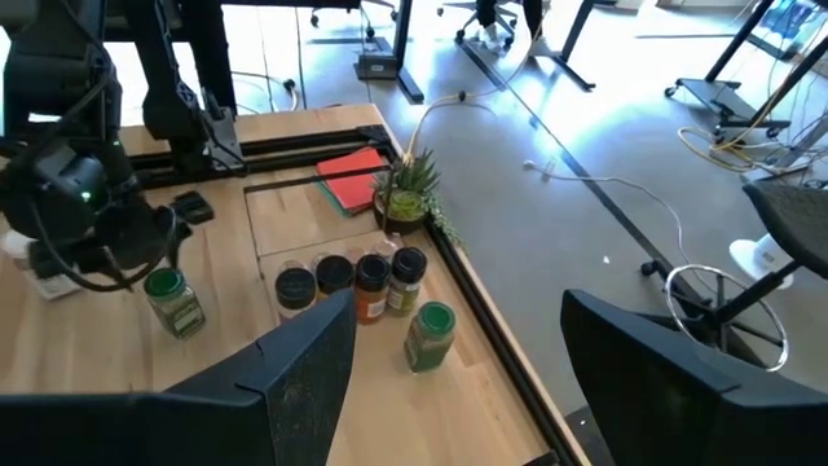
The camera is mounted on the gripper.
is the claw on the left of the black lid @ (294,285)? No
in the frame, does the black lid @ (294,285) sit left or right of the green-lidded spice jar @ (430,341)? Left
Would a person carrying the green lid @ (435,312) over to the black lid @ (294,285) have to move it toward the right or the left side of the photo? Left
